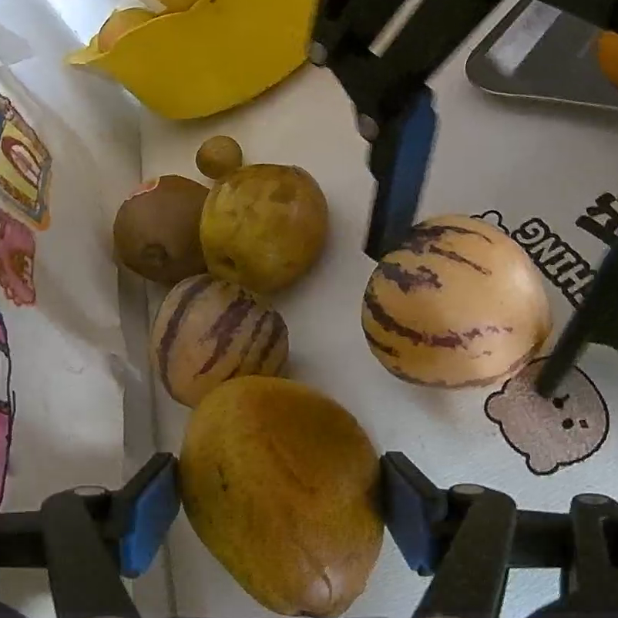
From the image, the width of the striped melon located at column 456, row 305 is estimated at 0.050 m.
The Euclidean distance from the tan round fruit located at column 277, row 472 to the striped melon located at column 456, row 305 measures 0.061 m.
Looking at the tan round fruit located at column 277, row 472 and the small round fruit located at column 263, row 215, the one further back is the small round fruit.
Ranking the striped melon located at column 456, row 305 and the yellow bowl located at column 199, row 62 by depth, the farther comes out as the yellow bowl.
